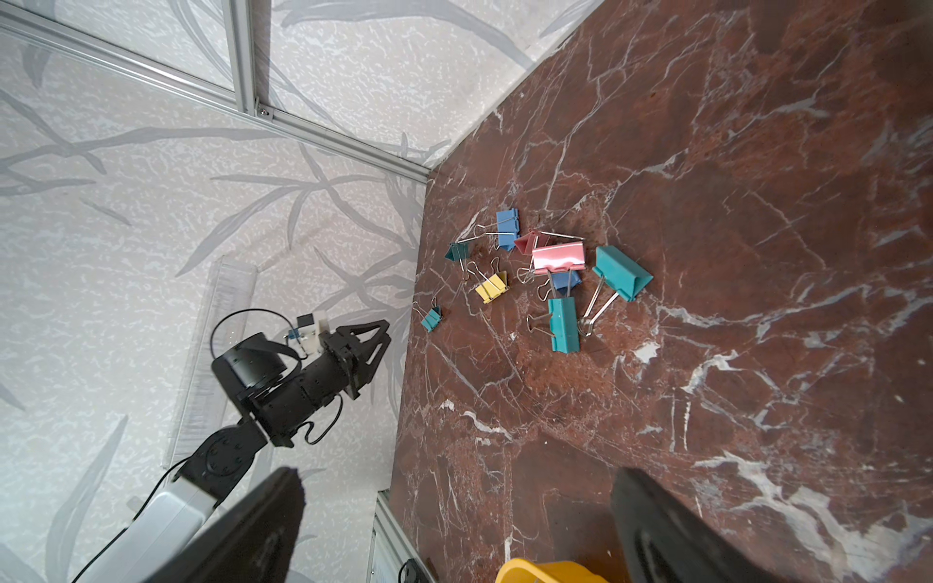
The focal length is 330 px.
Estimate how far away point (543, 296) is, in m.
0.388
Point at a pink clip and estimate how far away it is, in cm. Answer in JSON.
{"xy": [555, 258], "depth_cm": 33.8}
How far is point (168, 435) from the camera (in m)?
0.592
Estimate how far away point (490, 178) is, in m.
0.538
